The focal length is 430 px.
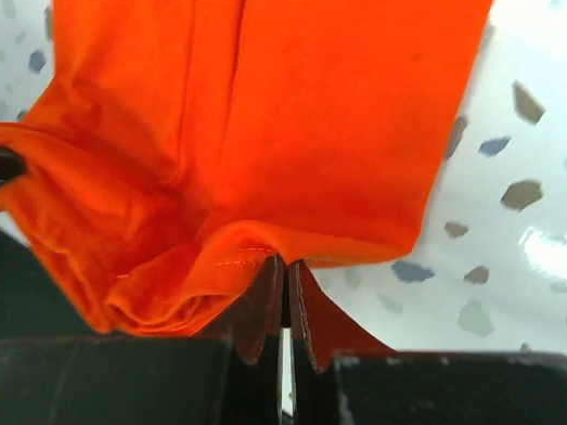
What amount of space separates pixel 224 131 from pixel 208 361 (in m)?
0.191

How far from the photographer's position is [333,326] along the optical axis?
0.084 metres

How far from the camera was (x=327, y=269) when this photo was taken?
0.737 ft

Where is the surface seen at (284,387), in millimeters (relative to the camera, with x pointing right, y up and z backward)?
(0, -46, -111)

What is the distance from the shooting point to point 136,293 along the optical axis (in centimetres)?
19.0

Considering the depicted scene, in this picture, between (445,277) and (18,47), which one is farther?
(18,47)

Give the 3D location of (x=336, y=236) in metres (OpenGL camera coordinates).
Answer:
(0.024, -0.011, -0.193)

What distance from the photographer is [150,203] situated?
8.57 inches

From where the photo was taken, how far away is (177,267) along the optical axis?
206 mm

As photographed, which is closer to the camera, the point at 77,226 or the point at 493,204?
the point at 493,204

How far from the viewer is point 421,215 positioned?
0.635 ft

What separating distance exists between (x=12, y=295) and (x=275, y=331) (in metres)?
0.330

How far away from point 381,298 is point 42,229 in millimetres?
170

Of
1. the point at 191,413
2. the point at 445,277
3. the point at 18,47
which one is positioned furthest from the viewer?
the point at 18,47

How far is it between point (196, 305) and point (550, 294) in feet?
0.512

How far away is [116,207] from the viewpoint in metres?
0.209

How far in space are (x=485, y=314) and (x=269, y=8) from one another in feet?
0.569

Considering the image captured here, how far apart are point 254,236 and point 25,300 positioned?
0.838 feet

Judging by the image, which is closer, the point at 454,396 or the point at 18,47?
the point at 454,396

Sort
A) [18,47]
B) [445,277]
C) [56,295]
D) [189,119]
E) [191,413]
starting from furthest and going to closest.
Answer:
[56,295]
[18,47]
[189,119]
[445,277]
[191,413]

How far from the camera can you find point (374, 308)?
22.1cm

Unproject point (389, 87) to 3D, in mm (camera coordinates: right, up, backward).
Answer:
(45, 54, -182)

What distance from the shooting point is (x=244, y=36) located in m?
0.199
